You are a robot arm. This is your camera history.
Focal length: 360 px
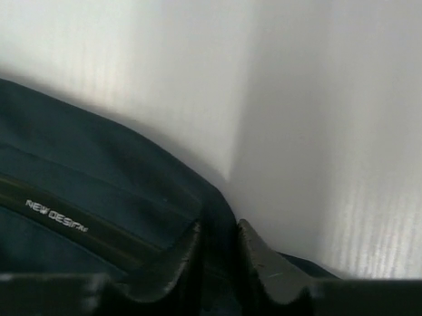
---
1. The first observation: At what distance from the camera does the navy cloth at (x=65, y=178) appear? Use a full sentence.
Looking through the camera, the navy cloth at (x=65, y=178) is about 16.3 cm away.
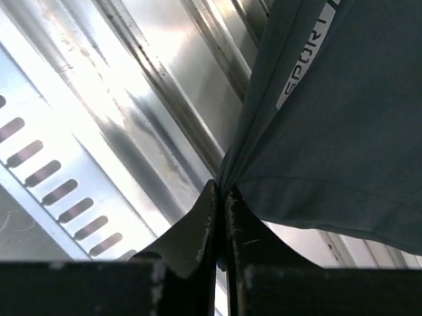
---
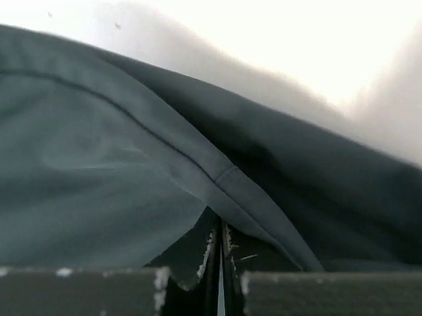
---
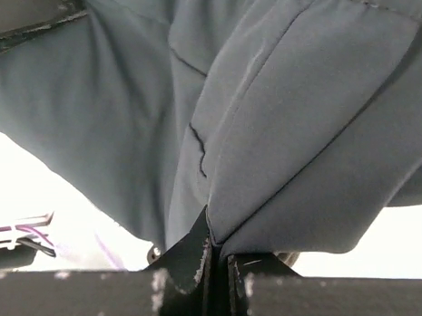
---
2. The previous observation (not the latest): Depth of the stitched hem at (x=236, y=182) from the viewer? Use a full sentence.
The camera depth at the stitched hem at (x=236, y=182) is 13.2 cm.
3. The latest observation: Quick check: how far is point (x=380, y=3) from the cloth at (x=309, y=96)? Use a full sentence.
distance from point (x=380, y=3) to the cloth at (x=309, y=96) is roughly 3.5 cm
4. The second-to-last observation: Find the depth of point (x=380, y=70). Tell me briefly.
The z-distance from the camera to point (x=380, y=70) is 11.1 cm.
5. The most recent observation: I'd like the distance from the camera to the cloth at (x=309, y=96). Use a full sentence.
In camera coordinates, the cloth at (x=309, y=96) has a depth of 11.2 cm.
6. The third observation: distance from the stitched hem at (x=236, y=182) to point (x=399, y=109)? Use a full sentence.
The Euclidean distance from the stitched hem at (x=236, y=182) to point (x=399, y=109) measures 5.9 cm.
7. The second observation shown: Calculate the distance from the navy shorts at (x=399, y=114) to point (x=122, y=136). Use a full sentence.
The distance separating the navy shorts at (x=399, y=114) and point (x=122, y=136) is roughly 15.7 cm.
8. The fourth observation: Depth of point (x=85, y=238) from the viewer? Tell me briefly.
From the lens, point (x=85, y=238) is about 53.0 cm away.
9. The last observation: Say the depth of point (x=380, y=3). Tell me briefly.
The camera's distance to point (x=380, y=3) comes out to 11.0 cm.
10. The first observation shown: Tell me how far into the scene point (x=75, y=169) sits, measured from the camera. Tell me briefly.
In camera coordinates, point (x=75, y=169) has a depth of 16.2 cm.
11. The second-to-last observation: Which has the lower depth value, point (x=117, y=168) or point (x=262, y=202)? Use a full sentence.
Of point (x=117, y=168) and point (x=262, y=202), the lower depth value goes to point (x=262, y=202).
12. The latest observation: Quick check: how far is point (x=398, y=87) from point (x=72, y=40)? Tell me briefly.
As the crow flies, point (x=398, y=87) to point (x=72, y=40) is 16.4 cm.
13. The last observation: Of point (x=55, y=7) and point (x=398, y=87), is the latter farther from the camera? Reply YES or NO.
NO
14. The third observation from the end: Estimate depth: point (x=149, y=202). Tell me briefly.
The range from the camera to point (x=149, y=202) is 18.4 cm.
